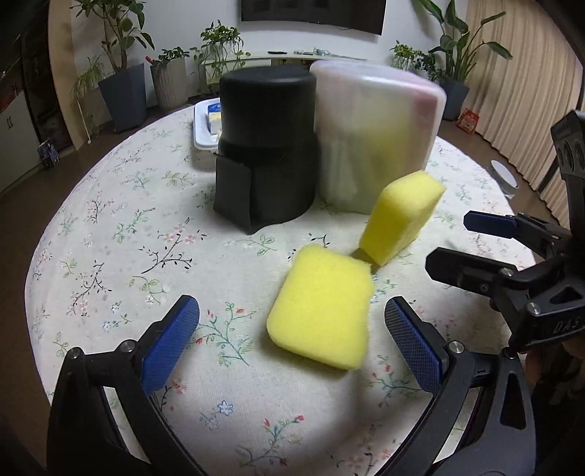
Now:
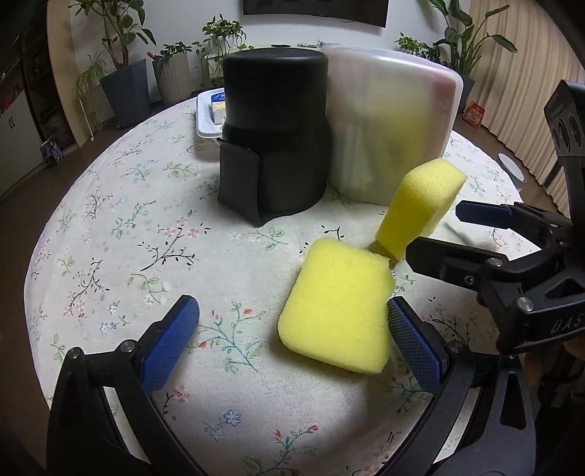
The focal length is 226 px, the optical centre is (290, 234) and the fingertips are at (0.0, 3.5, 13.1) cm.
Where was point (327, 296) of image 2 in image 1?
[312, 298]
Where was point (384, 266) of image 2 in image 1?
[365, 271]
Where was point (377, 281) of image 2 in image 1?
[359, 284]
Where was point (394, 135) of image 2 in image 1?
[377, 149]
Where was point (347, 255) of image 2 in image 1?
[331, 260]
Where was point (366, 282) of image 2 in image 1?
[348, 285]
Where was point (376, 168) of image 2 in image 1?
[360, 180]
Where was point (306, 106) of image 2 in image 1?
[295, 124]
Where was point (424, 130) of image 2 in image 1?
[406, 144]
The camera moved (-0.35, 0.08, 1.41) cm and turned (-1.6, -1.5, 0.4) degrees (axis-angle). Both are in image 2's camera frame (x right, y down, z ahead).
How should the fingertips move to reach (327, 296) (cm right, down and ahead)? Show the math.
In image 1: (312, 298)
Lens distortion: small
Without the rotation = (312, 298) rotated by (1.6, 1.5, -0.4) degrees = (318, 291)
Disparity in x = 318 − 327 = -9 px, too small to triangulate
Depth ≈ 10.6 cm
Right of the camera = (x − centre x) × depth ÷ focal length = (327 − 290) × 10.6 ÷ 226 = 1.7 cm
Down from the camera = (y − centre y) × depth ÷ focal length = (296 − 234) × 10.6 ÷ 226 = 2.9 cm
From the fingertips = (right, down, depth) − fingertips = (1.7, 2.9, 10.6) − (0.0, 3.5, 13.1) = (1.7, -0.6, -2.5) cm
Would the fingertips close on that exact spot? maybe
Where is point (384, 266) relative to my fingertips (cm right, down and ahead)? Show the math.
In image 1: (365, 271)
Lens distortion: too large to triangulate
Depth ≈ 12.0 cm
Right of the camera ≈ 5.3 cm
Down from the camera ≈ 1.9 cm
From the fingertips = (right, down, depth) − fingertips = (5.3, 1.9, 12.0) − (0.0, 3.5, 13.1) = (5.3, -1.6, -1.1) cm
Would the fingertips close on that exact spot? no
